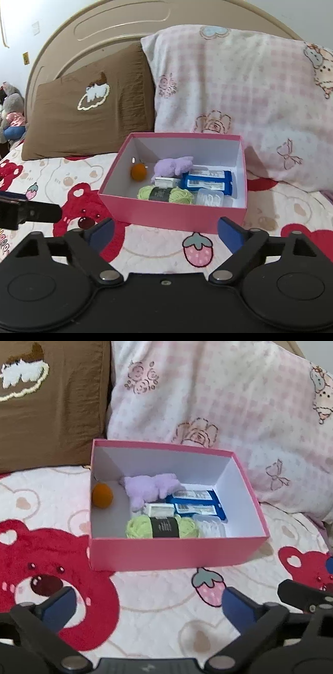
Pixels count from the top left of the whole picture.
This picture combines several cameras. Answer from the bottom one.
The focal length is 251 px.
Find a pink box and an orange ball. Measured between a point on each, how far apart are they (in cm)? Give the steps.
Pink box: pixel (177, 553), depth ≈ 37.2 cm
Orange ball: pixel (102, 494), depth ≈ 45.5 cm
Gap across the image ≈ 16.2 cm
Depth gap = 45.5 − 37.2 = 8.3 cm
Total distance = √(gap across the image² + depth gap²) = √(16.2² + 8.3²) = 18.2 cm
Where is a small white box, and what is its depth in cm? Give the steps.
Pixel: (159, 509)
Edges: (143, 510), (175, 510)
Size in the image = 175 − 143 = 32 px
Real size ≈ 5.2 cm
Depth = focal length × real size / size in the image = 251 × 5.2 / 32 = 40.8 cm
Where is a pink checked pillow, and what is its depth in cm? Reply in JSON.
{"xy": [227, 392], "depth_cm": 43.5}
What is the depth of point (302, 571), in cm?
46.2
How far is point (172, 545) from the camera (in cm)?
34.9
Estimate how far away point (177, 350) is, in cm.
38.1
